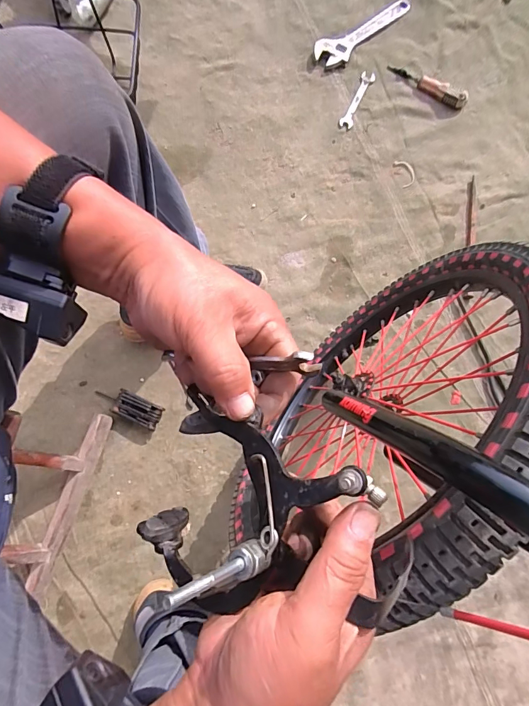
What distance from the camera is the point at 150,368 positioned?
73.9cm

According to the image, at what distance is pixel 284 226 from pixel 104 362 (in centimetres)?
43.5

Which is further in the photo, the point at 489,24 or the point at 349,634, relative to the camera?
the point at 489,24

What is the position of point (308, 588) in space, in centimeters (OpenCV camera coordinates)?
(1.9, 10.3, 17.4)

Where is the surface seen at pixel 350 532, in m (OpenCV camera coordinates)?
(0.039, 0.082, 0.181)

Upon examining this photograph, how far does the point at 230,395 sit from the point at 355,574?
103 millimetres

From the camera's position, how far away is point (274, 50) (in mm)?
846

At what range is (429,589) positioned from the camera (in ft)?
0.858

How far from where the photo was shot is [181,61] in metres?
0.853

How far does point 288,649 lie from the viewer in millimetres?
164

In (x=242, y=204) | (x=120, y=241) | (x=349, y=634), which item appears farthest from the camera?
(x=242, y=204)

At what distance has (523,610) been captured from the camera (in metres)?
0.685

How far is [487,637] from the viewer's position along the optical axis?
671 mm

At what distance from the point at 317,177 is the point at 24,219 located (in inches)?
27.42

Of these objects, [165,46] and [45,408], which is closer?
[45,408]

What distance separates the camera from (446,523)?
0.264 meters

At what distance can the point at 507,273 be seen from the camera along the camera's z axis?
0.407 metres

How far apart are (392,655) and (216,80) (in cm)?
115.3

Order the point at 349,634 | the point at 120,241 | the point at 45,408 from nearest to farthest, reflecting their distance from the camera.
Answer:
the point at 349,634, the point at 120,241, the point at 45,408

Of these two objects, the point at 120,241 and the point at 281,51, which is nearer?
the point at 120,241

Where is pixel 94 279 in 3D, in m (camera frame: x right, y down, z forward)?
(-0.110, -0.047, 0.257)

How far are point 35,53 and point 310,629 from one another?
0.385 meters

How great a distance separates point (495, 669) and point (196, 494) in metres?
0.589
